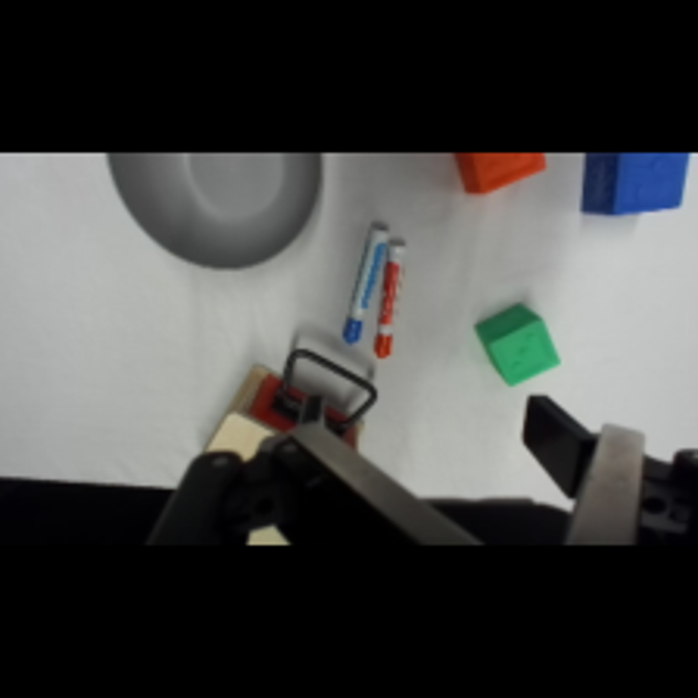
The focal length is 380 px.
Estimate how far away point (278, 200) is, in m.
0.365
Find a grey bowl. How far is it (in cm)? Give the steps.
Pixel: (210, 210)
Edges: (132, 210), (310, 210)
Span in the image = 310 − 132 = 178 px
Physical span ≈ 15.6 cm
Depth = focal length × physical span ÷ span in the image = 380 × 15.6 ÷ 178 = 33.3 cm
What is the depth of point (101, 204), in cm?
36.9
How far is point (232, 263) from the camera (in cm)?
34.3
